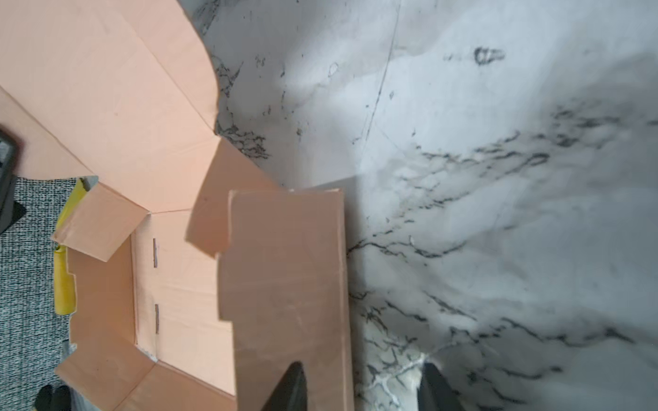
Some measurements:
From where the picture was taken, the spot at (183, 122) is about 13.5 cm away.
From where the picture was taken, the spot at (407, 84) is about 10.5 cm away.
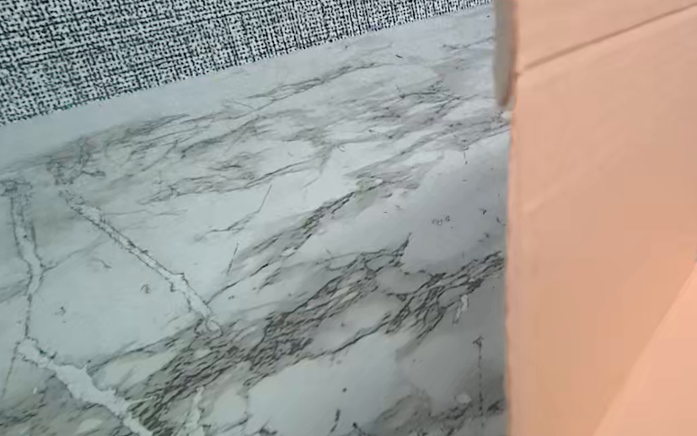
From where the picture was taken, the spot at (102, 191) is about 38.7 cm away.
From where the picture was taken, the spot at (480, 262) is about 26.9 cm away.
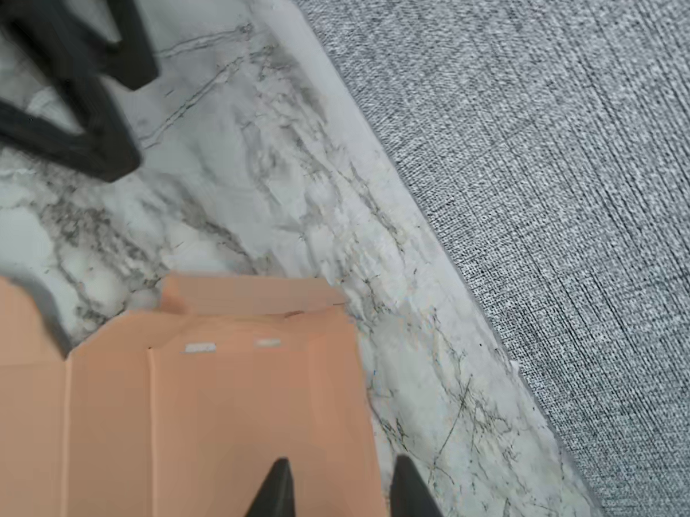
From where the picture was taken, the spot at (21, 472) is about 16.4 cm away.
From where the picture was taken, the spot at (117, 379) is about 19.9 cm away.
